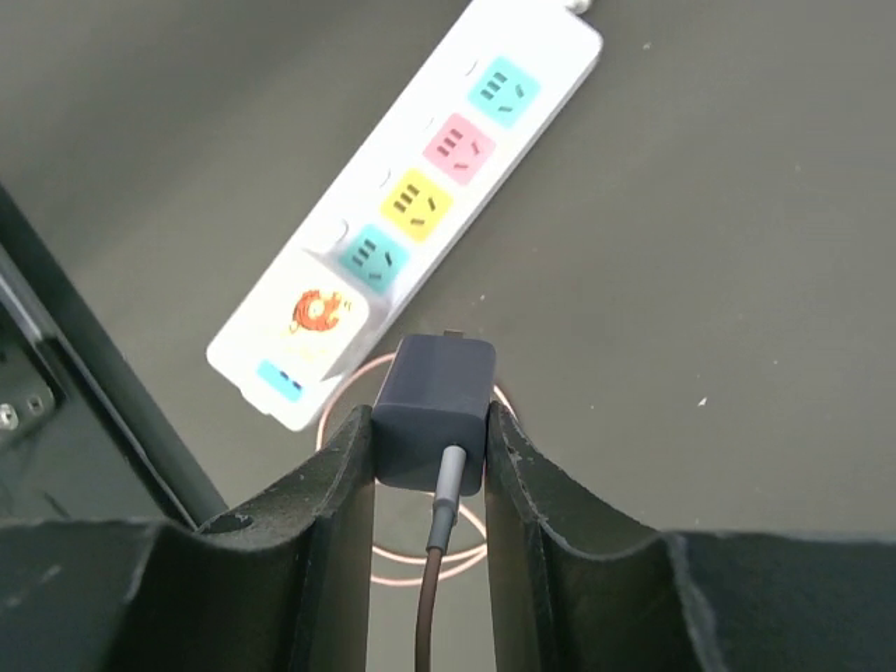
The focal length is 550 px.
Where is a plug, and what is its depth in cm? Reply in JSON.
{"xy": [430, 406], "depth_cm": 13.0}
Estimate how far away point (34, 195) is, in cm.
37.8
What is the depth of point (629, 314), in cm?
35.2
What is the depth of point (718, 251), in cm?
34.7
